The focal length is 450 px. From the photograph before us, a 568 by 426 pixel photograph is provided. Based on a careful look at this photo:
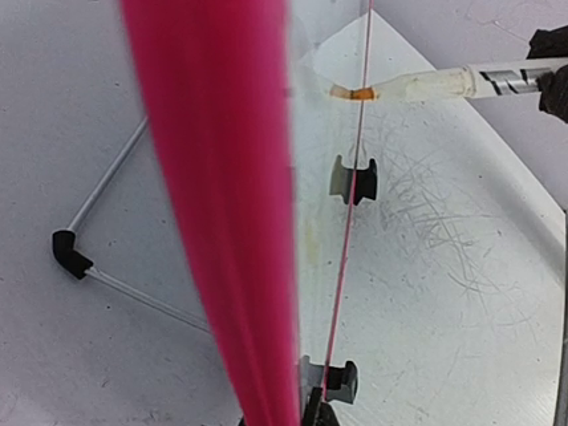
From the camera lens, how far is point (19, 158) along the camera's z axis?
0.218m

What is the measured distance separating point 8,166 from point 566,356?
51.1cm

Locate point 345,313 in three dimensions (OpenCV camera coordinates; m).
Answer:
(0.039, 0.064, 0.281)

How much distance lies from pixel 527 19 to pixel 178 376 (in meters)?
0.626

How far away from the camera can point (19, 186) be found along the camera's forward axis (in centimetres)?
21.0

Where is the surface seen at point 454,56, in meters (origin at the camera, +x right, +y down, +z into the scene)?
(0.258, -0.235, 0.622)

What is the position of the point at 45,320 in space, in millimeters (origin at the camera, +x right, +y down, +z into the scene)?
(-110, 51, 185)

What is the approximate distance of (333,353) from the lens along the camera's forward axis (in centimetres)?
25.9

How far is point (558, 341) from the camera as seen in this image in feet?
1.328

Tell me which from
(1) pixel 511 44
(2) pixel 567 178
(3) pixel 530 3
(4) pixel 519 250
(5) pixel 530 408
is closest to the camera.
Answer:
(5) pixel 530 408

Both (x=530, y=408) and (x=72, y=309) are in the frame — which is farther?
(x=530, y=408)

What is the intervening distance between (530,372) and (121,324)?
346 millimetres

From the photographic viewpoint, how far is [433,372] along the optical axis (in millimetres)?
292

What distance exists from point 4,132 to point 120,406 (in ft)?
0.528

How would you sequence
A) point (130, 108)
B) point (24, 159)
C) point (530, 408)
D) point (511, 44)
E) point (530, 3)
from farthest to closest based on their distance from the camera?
1. point (511, 44)
2. point (530, 3)
3. point (530, 408)
4. point (130, 108)
5. point (24, 159)

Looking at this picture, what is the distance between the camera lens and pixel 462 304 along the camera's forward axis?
34.7 centimetres

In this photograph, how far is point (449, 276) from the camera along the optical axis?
358 millimetres

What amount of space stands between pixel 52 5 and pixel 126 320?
0.246m

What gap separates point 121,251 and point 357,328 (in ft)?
0.496

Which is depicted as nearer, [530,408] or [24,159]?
[24,159]

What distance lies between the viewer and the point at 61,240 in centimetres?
20.6

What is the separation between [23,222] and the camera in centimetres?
20.2

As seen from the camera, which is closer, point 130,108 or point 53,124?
point 53,124
